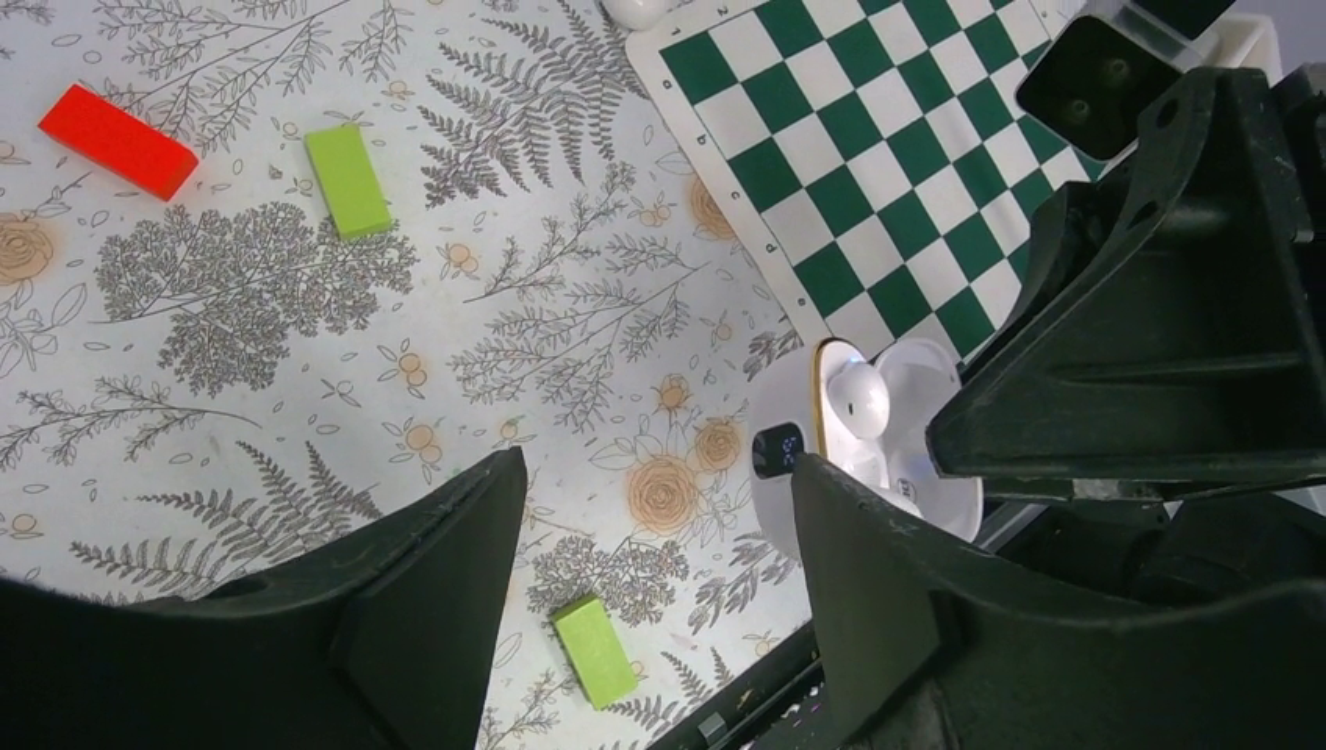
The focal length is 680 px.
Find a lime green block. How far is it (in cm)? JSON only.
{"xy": [352, 194], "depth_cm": 31.8}
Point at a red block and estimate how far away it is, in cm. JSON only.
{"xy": [85, 121], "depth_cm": 28.5}
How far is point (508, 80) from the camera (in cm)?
36.2
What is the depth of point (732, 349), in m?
0.39
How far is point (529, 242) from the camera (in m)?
0.35
